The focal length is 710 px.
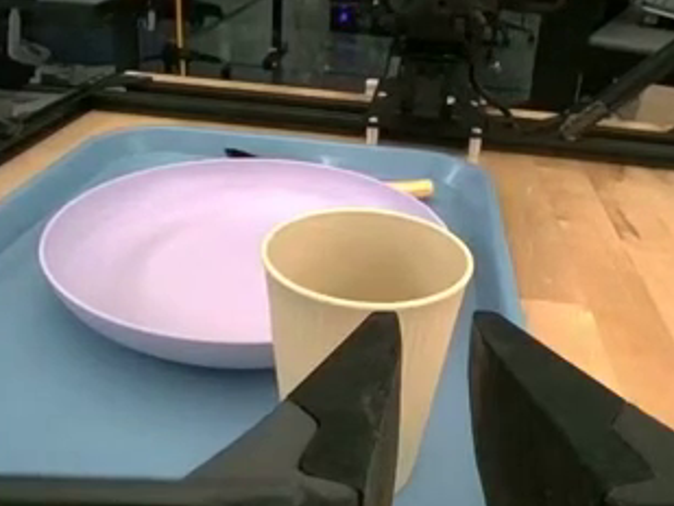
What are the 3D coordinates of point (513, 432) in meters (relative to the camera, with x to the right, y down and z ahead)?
(0.020, 0.020, 0.079)

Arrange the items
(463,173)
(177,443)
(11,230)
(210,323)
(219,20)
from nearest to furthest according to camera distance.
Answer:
1. (177,443)
2. (210,323)
3. (11,230)
4. (463,173)
5. (219,20)

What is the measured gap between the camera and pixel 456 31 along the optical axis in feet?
2.230

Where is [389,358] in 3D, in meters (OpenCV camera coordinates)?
(0.006, 0.013, 0.086)

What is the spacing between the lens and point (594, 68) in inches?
46.69

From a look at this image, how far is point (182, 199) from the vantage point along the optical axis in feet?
1.803

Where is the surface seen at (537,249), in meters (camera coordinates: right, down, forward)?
(0.159, -0.003, 0.553)

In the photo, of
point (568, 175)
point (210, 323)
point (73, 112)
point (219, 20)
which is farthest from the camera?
point (219, 20)

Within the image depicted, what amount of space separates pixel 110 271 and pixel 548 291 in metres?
0.299

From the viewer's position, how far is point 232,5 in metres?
4.056

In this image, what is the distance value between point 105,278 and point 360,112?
1.427 ft

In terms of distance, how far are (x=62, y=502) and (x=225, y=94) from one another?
0.851 m

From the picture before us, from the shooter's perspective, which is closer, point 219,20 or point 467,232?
point 467,232

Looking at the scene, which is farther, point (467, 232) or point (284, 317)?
point (467, 232)

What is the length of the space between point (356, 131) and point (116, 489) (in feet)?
2.564

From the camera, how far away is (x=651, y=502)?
0.051m

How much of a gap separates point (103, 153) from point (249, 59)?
3702 millimetres

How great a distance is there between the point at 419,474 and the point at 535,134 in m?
0.532

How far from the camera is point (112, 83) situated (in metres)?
0.865

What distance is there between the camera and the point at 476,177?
0.626m

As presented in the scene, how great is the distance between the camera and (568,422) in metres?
0.068

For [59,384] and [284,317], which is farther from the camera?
[59,384]

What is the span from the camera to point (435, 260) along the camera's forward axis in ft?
0.992
